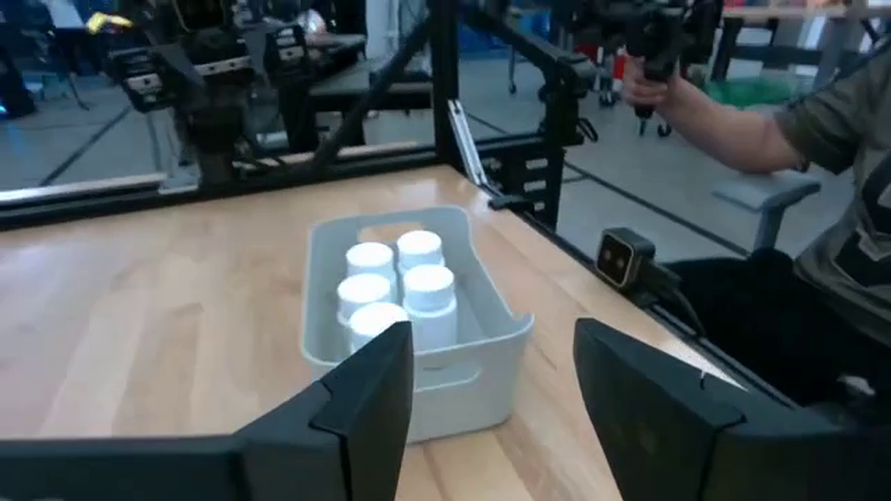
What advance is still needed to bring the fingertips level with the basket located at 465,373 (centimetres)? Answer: 12.9 cm
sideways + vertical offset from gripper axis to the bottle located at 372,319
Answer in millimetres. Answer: 58 mm to the left / 77 mm down
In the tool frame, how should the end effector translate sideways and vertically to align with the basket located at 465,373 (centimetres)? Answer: 0.1 cm to the left / 10.1 cm down
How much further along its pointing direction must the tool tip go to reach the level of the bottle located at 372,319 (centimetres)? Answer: 15.2 cm
